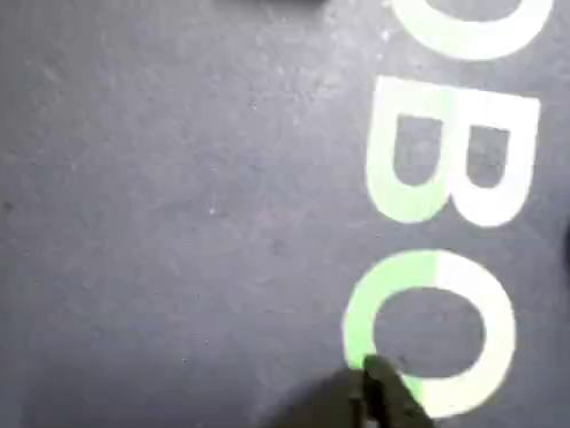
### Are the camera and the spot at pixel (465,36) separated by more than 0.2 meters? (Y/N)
N

